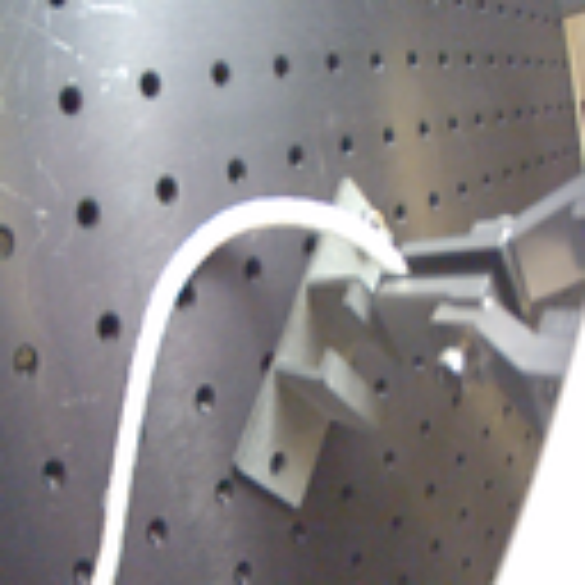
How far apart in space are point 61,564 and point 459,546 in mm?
198

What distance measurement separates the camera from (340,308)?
0.505 feet

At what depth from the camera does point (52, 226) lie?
0.387ft

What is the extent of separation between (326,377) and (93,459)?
7.0 cm

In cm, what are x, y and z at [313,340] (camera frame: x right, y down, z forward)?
(0.6, 1.2, 16.8)

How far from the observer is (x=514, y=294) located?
0.115 meters

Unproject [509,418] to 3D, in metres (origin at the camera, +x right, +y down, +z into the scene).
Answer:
(0.125, 0.054, 0.262)

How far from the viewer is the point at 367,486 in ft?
0.627

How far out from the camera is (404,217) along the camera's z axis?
0.202m

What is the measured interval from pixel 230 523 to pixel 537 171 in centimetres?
24.8

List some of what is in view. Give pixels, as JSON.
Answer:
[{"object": "cable", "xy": [153, 326]}, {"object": "fixture", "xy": [326, 345]}]

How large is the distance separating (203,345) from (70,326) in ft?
0.136

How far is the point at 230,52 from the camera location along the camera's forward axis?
0.150m

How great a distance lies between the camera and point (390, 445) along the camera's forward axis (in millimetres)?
199

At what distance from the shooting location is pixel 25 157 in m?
0.113

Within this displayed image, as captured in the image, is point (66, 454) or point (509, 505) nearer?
point (66, 454)

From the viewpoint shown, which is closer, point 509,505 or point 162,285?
point 162,285

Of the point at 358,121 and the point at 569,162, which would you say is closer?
the point at 358,121
